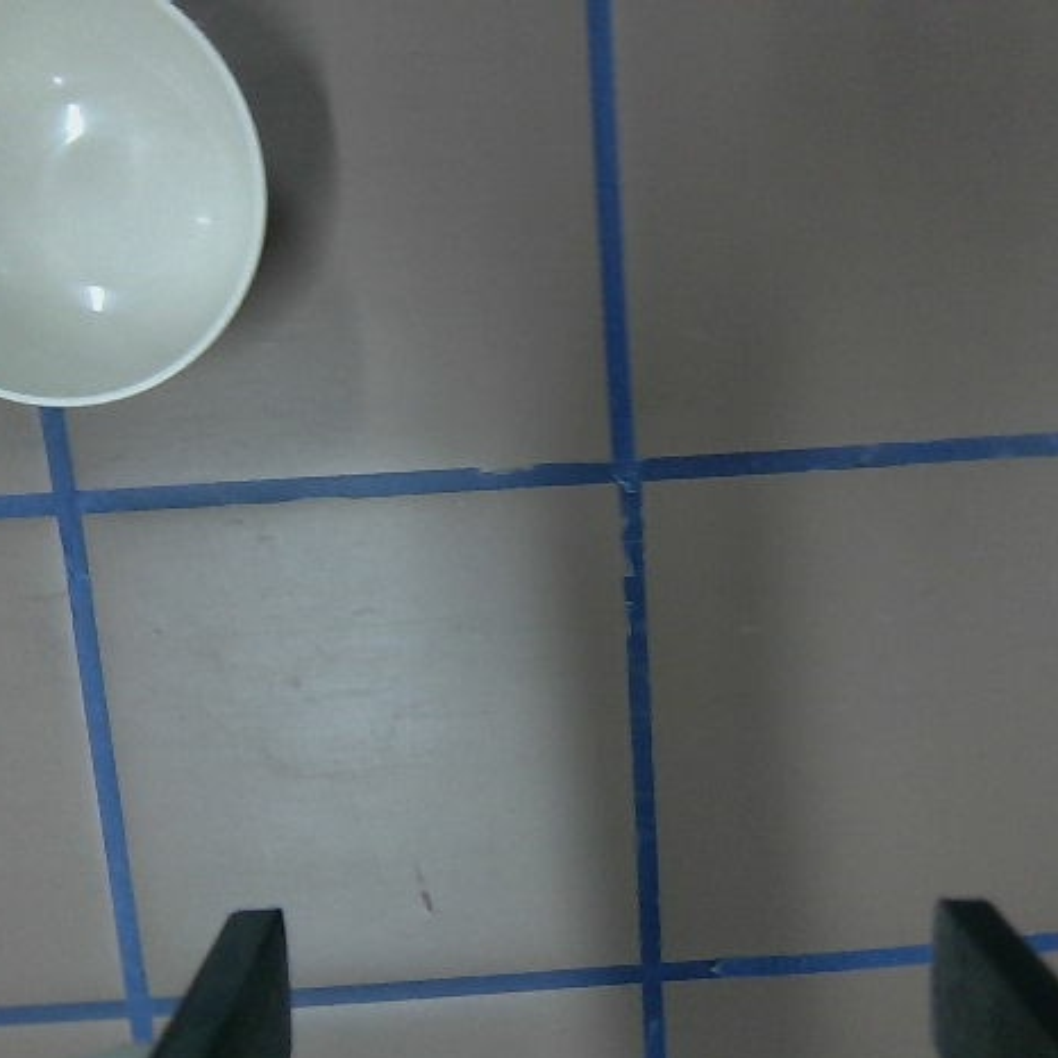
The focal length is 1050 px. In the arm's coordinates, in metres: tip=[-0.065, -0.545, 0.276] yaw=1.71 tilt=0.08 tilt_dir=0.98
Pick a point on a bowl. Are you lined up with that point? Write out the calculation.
Bowl: at (44, 164)
Where the gripper would land: (512, 566)
Error right in the picture ≈ -0.182 m
Error up in the picture ≈ 0.169 m
Picture right, in the arm's axes = (cos(yaw), sin(yaw)) = (cos(1.71), sin(1.71)) = (-0.139, 0.990)
Picture up, in the arm's axes = (-sin(yaw), cos(yaw)) = (-0.990, -0.139)
Move = error right · picture right + error up · picture up = -0.182 · (-0.139, 0.990) + 0.169 · (-0.990, -0.139) = (-0.142, -0.204) m
Goal = tip + move = (-0.065, -0.545) + (-0.142, -0.204) = (-0.207, -0.749) m
Distance to move = √((-0.142)² + (-0.204)²) = 0.249 m
Lined up (within 0.02 m)? 0.249 ≥ 0.02, so no
